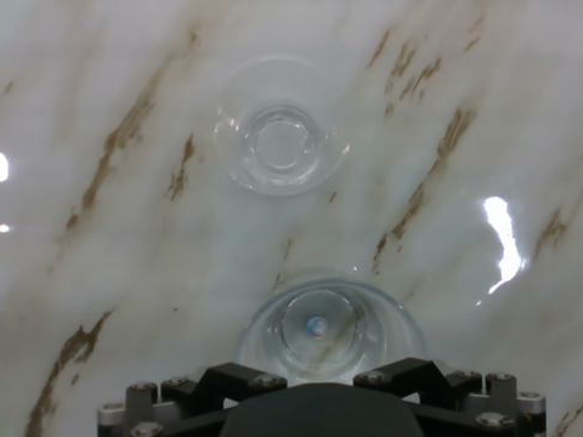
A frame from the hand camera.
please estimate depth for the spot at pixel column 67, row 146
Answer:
14 in
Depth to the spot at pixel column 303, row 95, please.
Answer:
14 in
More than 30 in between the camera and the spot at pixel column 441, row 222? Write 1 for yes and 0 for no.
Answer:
0
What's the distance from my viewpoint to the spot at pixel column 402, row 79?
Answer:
14 in
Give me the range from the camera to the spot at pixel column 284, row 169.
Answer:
14 in
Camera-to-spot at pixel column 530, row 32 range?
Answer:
14 in
